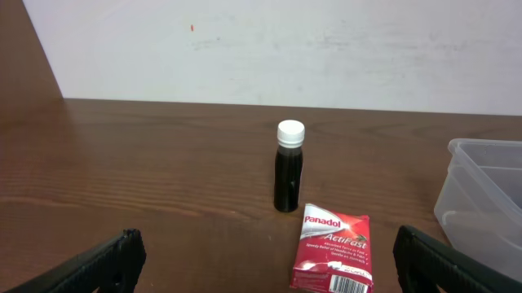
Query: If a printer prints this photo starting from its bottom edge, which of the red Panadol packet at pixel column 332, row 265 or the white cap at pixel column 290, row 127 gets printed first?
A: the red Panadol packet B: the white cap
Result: A
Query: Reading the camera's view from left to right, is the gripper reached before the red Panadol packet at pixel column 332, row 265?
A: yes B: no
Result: A
